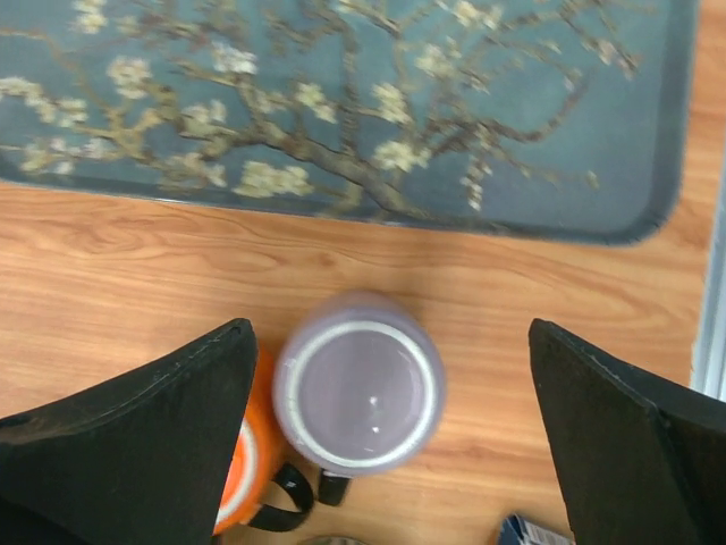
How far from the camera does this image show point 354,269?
31.6 centimetres

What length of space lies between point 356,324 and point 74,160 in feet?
0.69

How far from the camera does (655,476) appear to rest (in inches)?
2.96

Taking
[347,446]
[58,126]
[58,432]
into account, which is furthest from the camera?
[58,126]

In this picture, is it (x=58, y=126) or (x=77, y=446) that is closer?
(x=77, y=446)

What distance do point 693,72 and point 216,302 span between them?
35.9cm

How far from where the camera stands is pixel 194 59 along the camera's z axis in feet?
1.00

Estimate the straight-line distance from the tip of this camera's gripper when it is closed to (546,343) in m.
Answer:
0.05

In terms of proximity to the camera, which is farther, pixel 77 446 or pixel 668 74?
pixel 668 74

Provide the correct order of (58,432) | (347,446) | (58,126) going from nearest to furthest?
(58,432)
(347,446)
(58,126)

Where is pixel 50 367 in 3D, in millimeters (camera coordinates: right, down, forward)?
(-192, 58, 311)

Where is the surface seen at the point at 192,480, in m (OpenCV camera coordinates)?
(-0.037, 0.045, 0.107)

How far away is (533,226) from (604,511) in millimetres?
244

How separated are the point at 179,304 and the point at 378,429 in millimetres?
156

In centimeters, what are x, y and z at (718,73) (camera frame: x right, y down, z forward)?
(24.9, -14.0, 32.1)

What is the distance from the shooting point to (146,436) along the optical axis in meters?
0.09

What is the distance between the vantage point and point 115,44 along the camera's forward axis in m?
0.30

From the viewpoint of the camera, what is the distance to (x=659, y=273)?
321mm

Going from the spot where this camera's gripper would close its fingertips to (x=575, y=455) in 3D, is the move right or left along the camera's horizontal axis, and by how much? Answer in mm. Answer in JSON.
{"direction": "right", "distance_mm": 45}

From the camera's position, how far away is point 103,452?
0.249 feet

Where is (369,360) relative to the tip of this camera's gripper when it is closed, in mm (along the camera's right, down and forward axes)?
(-1, 25, 82)

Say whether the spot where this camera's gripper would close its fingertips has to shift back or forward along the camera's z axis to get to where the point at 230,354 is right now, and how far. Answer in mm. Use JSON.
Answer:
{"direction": "back", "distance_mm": 19}

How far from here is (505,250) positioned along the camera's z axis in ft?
1.04

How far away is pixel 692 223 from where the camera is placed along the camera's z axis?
0.32 metres

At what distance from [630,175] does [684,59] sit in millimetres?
85

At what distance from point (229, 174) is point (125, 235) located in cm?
7.5

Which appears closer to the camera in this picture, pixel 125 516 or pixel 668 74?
pixel 125 516
